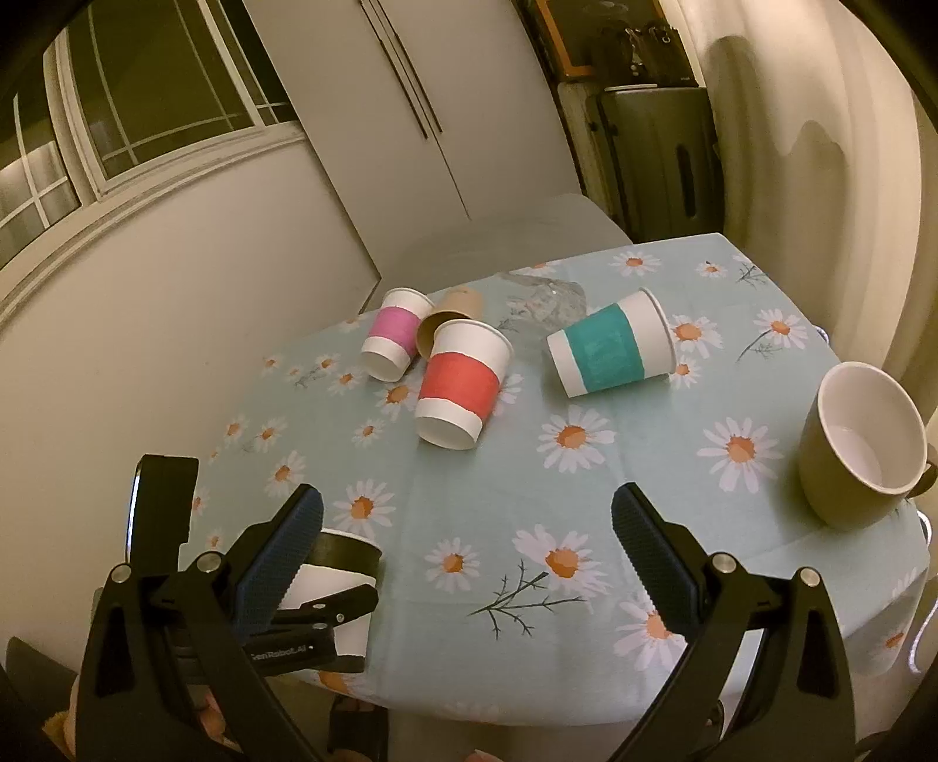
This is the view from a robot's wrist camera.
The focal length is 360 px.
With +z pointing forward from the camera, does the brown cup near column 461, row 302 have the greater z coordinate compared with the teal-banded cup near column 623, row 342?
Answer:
yes
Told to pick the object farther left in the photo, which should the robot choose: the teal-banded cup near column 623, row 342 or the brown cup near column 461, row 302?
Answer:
the brown cup
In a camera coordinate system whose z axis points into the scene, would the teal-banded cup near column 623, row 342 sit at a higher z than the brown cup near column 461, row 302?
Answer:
no
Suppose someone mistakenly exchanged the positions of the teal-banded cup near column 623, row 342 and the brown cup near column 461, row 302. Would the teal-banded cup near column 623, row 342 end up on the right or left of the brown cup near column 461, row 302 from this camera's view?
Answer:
left
